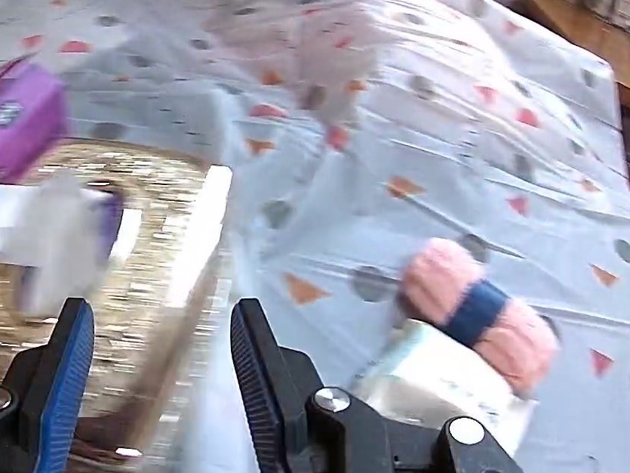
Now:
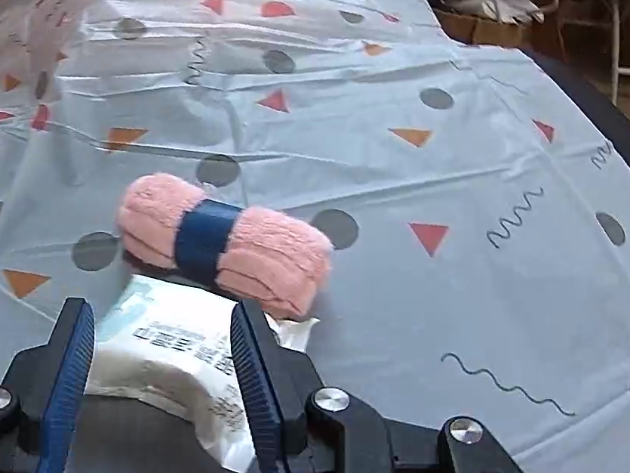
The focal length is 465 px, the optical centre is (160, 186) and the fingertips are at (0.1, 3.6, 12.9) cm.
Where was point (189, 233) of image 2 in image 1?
[468, 301]
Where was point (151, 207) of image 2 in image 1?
[447, 269]
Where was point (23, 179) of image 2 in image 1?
[315, 191]
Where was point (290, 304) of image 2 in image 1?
[523, 384]
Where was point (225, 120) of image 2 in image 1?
[483, 206]
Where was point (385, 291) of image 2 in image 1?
[566, 395]
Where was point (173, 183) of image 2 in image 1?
[461, 254]
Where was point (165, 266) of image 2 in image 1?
[438, 321]
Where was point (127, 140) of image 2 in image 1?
[406, 191]
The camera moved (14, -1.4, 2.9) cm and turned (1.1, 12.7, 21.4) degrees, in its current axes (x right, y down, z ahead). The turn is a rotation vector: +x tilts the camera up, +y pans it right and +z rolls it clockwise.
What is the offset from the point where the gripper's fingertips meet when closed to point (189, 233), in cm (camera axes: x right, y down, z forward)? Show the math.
In image 1: (468, 301)
Lens distortion: too large to triangulate
Depth by eye ≈ 25.3 cm
Right of the camera = (x − centre x) × depth ÷ focal length = (189 − 160) × 25.3 ÷ 465 = 1.6 cm
Down from the camera = (y − centre y) × depth ÷ focal length = (233 − 186) × 25.3 ÷ 465 = 2.6 cm
From the fingertips = (right, down, depth) − fingertips = (1.6, 2.6, 25.3) − (0.1, 3.6, 12.9) = (1.5, -1.0, 12.4) cm
Between the fingers? no
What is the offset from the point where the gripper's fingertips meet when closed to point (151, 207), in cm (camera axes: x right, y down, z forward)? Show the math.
In image 1: (447, 269)
Lens distortion: too large to triangulate
Depth by eye ≈ 26.7 cm
Right of the camera = (x − centre x) × depth ÷ focal length = (151 − 160) × 26.7 ÷ 465 = -0.5 cm
Down from the camera = (y − centre y) × depth ÷ focal length = (207 − 186) × 26.7 ÷ 465 = 1.2 cm
From the fingertips = (right, down, depth) − fingertips = (-0.5, 1.2, 26.7) − (0.1, 3.6, 12.9) = (-0.6, -2.4, 13.8) cm
Between the fingers? no
